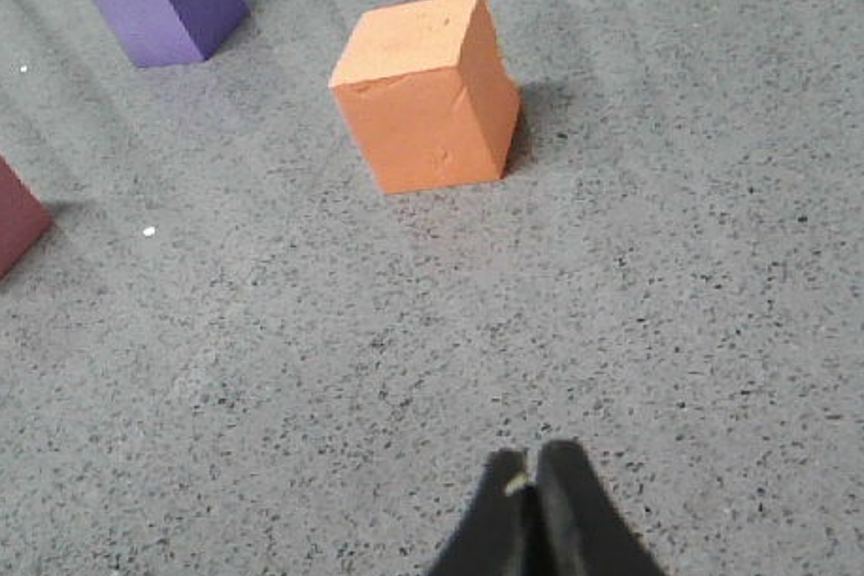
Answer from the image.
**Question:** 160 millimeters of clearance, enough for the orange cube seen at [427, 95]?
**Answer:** yes

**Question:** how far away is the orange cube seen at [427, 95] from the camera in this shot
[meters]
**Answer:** 0.391

